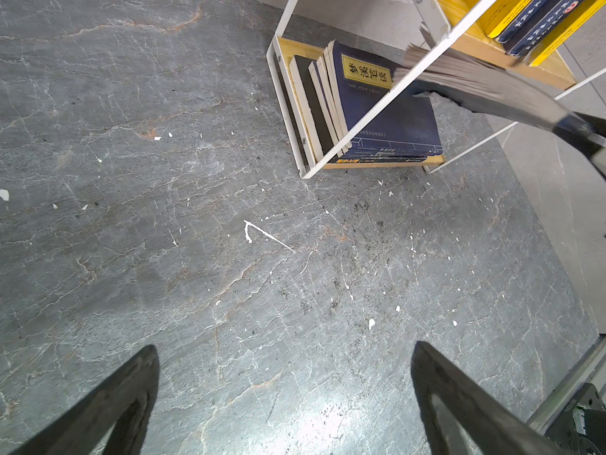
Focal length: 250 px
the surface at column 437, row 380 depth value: 7.7 centimeters
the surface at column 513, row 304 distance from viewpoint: 49.0 centimeters
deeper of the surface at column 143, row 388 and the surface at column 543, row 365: the surface at column 543, row 365
